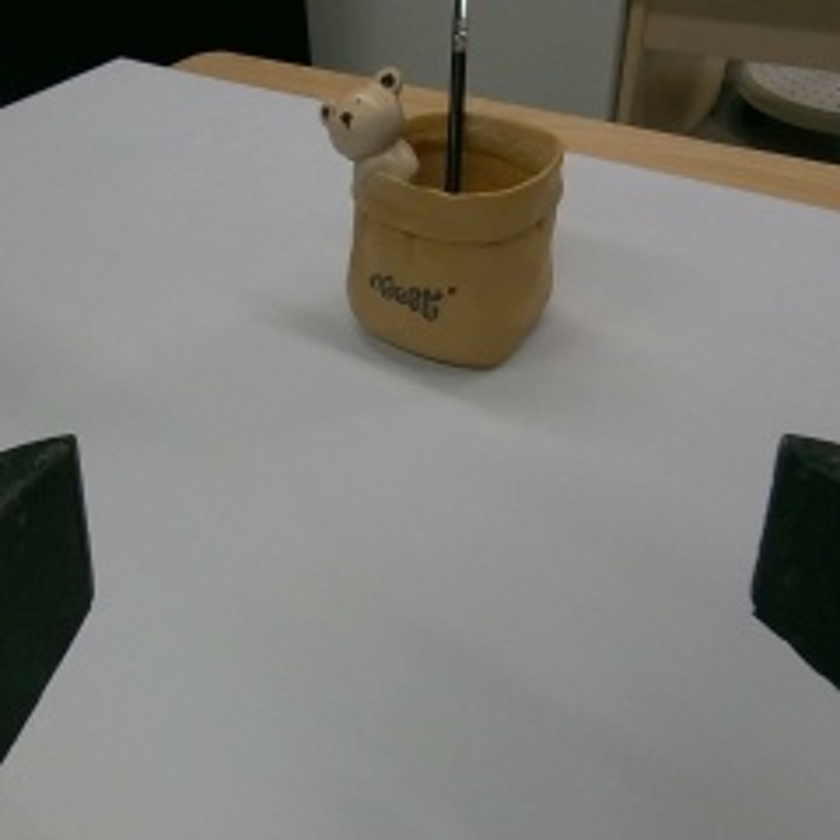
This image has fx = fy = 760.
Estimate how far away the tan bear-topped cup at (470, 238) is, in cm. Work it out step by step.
Real size ≈ 7.4 cm
Edge pixels: (354, 227), (549, 247)
Size in the image = √((549 - 354)² + (247 - 227)²) = 196 px
Depth = focal length · real size / size in the image = 760 · 7.4 / 196 = 28.7 cm
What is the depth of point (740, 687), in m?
0.20
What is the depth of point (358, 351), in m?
0.32
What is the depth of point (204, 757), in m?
0.20
